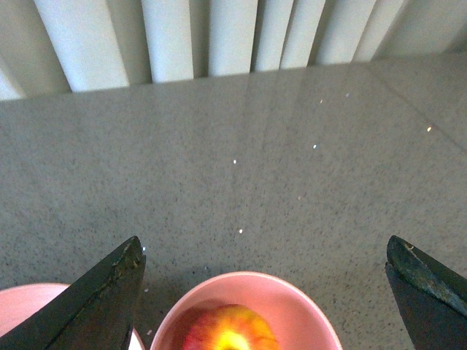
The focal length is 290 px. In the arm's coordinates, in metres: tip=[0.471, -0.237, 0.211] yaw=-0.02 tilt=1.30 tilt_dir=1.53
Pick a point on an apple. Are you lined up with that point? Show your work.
Apple: pixel (228, 327)
Going straight down, the gripper lands at: (225, 341)
Gap right in the picture: about 0.001 m
Gap up in the picture: about 0.008 m
Picture right, in the arm's axes = (cos(yaw), sin(yaw)) = (cos(-0.02), sin(-0.02)) = (1.000, -0.020)
Picture up, in the arm's axes = (-sin(yaw), cos(yaw)) = (0.020, 1.000)
Move = gap right * picture right + gap up * picture up = 0.001 * (1.000, -0.020) + 0.008 * (0.020, 1.000) = (0.001, 0.008) m
Target = tip + move = (0.471, -0.237) + (0.001, 0.008) = (0.472, -0.229) m
Length of the move = sqrt(0.001^2 + 0.008^2) = 0.008 m
Lined up (within 0.02 m)? 0.008 < 0.02, so yes
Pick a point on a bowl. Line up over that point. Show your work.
Bowl: pixel (300, 327)
Going straight down, the gripper lands at: (225, 341)
Gap right in the picture: about 0.059 m
Gap up in the picture: about 0.017 m
Picture right, in the arm's axes = (cos(yaw), sin(yaw)) = (cos(-0.02), sin(-0.02)) = (1.000, -0.020)
Picture up, in the arm's axes = (-sin(yaw), cos(yaw)) = (0.020, 1.000)
Move = gap right * picture right + gap up * picture up = 0.059 * (1.000, -0.020) + 0.017 * (0.020, 1.000) = (0.059, 0.016) m
Target = tip + move = (0.471, -0.237) + (0.059, 0.016) = (0.530, -0.221) m
Length of the move = sqrt(0.059^2 + 0.016^2) = 0.061 m
Lined up already (within 0.02 m)? 0.061 >= 0.02, so no
